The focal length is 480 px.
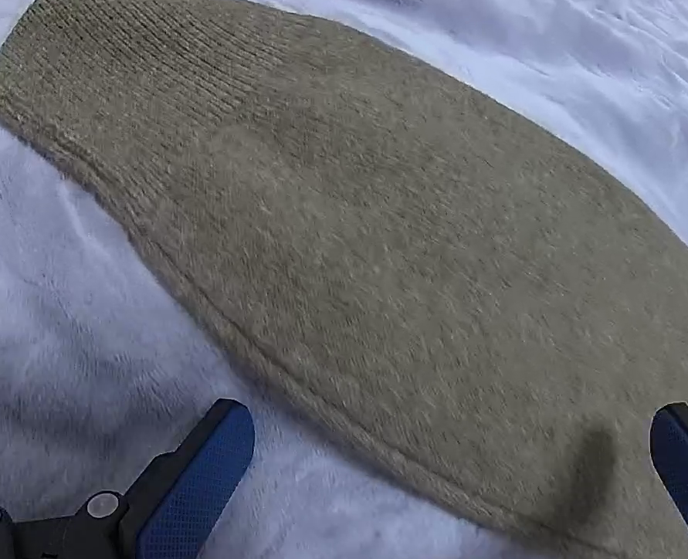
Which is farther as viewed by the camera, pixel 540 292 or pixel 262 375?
pixel 540 292

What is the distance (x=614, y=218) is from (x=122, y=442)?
166mm

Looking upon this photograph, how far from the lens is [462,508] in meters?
0.10

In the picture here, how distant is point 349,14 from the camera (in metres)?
0.15

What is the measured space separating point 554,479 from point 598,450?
0.055 ft

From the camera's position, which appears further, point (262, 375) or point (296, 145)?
point (296, 145)

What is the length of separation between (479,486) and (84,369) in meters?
0.10

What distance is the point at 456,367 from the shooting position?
0.12m

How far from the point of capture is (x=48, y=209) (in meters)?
0.11

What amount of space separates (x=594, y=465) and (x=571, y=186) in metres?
0.09

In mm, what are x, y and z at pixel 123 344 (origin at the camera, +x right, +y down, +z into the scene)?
(-53, 15, 103)

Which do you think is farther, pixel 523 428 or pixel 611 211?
pixel 611 211

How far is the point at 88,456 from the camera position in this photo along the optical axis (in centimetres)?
9.5

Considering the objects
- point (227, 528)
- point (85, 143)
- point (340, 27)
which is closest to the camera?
point (227, 528)

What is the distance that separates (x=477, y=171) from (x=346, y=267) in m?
0.05

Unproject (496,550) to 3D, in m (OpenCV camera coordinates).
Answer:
(0.035, 0.069, 0.102)

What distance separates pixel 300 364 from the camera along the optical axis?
0.11m

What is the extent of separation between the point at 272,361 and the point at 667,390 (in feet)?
0.40

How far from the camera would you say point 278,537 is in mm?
95

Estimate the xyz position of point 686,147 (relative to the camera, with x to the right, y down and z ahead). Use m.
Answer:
(0.163, -0.065, 0.182)

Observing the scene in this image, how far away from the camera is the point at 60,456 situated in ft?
0.30

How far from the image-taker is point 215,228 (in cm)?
11.8

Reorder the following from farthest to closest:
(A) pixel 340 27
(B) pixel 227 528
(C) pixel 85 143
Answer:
(A) pixel 340 27, (C) pixel 85 143, (B) pixel 227 528
